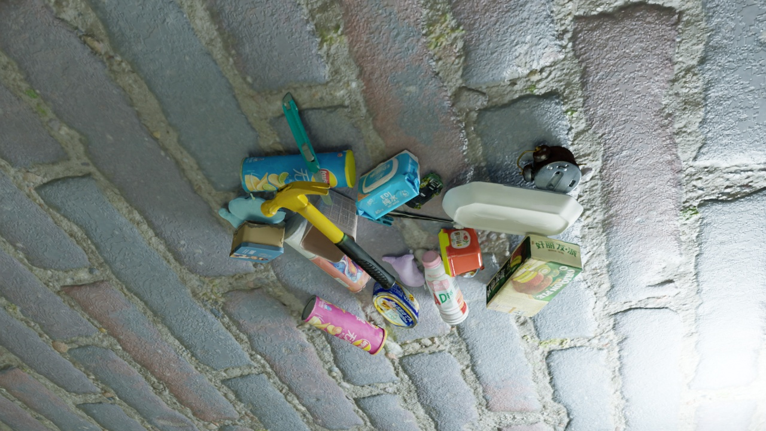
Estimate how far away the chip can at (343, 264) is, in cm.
119.4
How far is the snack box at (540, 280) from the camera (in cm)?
116.7
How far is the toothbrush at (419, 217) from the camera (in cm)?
114.1
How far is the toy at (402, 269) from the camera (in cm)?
123.5
